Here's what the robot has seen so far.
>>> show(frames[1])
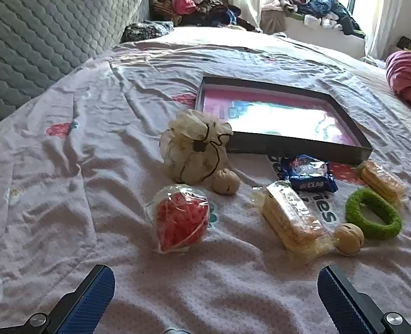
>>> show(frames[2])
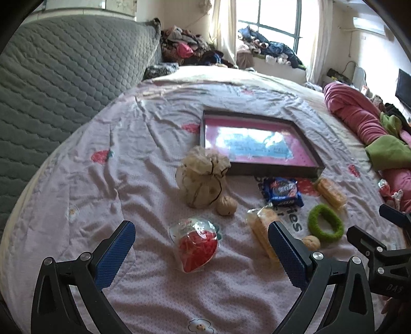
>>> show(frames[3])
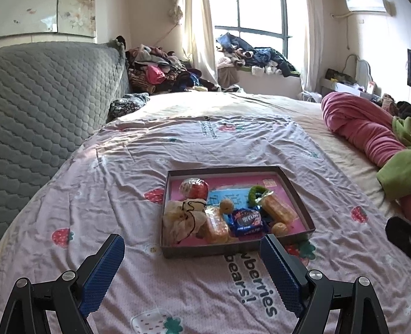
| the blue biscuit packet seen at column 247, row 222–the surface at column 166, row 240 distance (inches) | 6.2 |
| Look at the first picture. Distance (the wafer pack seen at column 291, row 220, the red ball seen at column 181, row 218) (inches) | 4.1 |
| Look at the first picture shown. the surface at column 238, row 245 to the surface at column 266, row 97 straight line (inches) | 15.2 |
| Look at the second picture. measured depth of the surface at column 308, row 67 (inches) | 72.8 |
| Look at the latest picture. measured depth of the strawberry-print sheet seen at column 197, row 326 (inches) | 7.7 |
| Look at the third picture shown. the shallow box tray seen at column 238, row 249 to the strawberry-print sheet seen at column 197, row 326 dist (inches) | 6.1 |
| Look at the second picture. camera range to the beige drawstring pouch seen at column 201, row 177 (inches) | 9.8 |
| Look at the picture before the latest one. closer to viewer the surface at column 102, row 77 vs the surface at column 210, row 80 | surface at column 102, row 77 |
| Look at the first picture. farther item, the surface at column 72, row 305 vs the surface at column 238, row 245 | surface at column 238, row 245 |
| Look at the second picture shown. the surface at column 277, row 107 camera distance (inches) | 22.0 |
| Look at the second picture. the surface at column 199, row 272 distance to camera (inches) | 6.9 |
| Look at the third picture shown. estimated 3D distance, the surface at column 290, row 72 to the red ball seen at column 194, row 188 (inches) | 115.8 |
